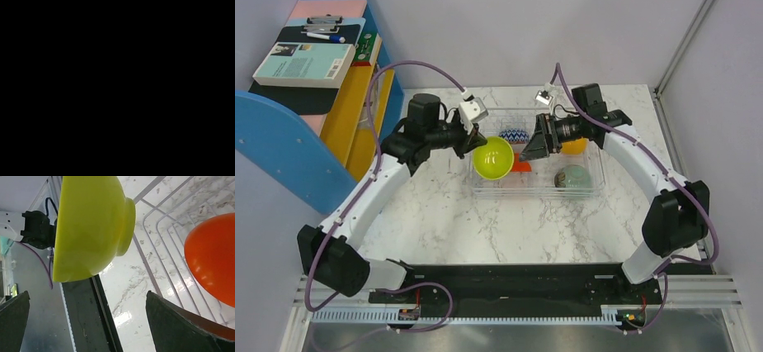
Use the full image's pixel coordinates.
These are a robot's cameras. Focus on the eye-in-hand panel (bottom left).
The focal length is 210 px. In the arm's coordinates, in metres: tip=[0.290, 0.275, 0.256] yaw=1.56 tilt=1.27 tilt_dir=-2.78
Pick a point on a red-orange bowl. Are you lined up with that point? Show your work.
Red-orange bowl: at (226, 261)
Where the gripper would land if it went straight down: (212, 307)
Error right in the picture ≈ 0.060 m
Error up in the picture ≈ 0.036 m
Picture right, in the arm's axes = (cos(yaw), sin(yaw)) = (cos(1.56), sin(1.56)) = (0.011, 1.000)
Picture up, in the arm's axes = (-sin(yaw), cos(yaw)) = (-1.000, 0.011)
Move = error right × picture right + error up × picture up = 0.060 × (0.011, 1.000) + 0.036 × (-1.000, 0.011) = (-0.035, 0.060) m
Goal = tip + move = (0.290, 0.275) + (-0.035, 0.060) = (0.255, 0.335) m
Distance to move = √((-0.035)² + 0.060²) = 0.069 m
Lined up (within 0.02 m)? 0.069 ≥ 0.02, so no
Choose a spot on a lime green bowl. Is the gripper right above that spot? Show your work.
Lime green bowl: at (88, 215)
Where the gripper would land if it went straight down: (212, 307)
Error right in the picture ≈ 0.019 m (measured parallel to the ground, though from here the point appears left of the landing spot)
Error up in the picture ≈ 0.051 m
Picture right, in the arm's axes = (cos(yaw), sin(yaw)) = (cos(1.56), sin(1.56)) = (0.011, 1.000)
Picture up, in the arm's axes = (-sin(yaw), cos(yaw)) = (-1.000, 0.011)
Move = error right × picture right + error up × picture up = 0.019 × (0.011, 1.000) + 0.051 × (-1.000, 0.011) = (-0.051, 0.020) m
Goal = tip + move = (0.290, 0.275) + (-0.051, 0.020) = (0.239, 0.295) m
Distance to move = √((-0.051)² + 0.020²) = 0.055 m
Lined up (within 0.02 m)? 0.055 ≥ 0.02, so no
